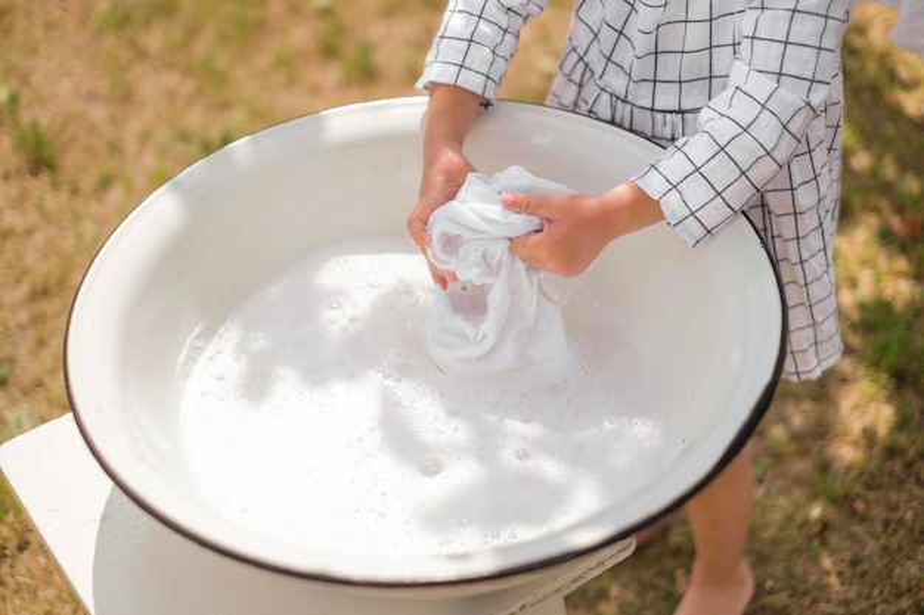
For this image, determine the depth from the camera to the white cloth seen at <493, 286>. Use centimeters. 125.3 cm
